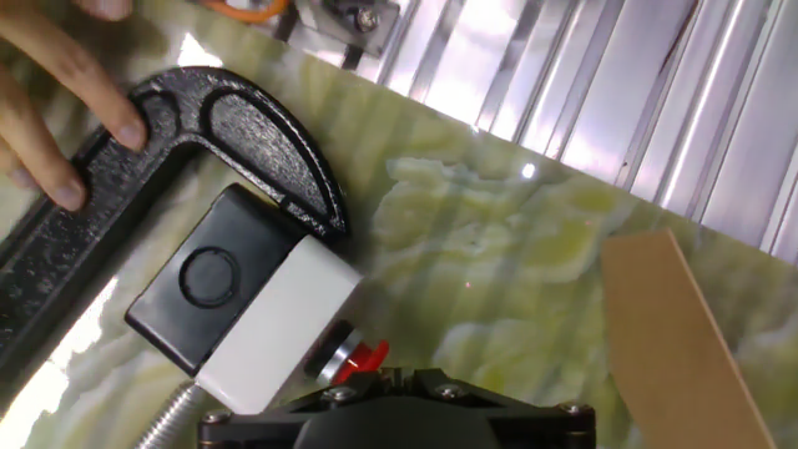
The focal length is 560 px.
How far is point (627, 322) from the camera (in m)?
0.271
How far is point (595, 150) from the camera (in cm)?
30.0
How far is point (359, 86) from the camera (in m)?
0.301
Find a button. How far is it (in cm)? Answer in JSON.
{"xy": [208, 270], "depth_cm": 22.6}
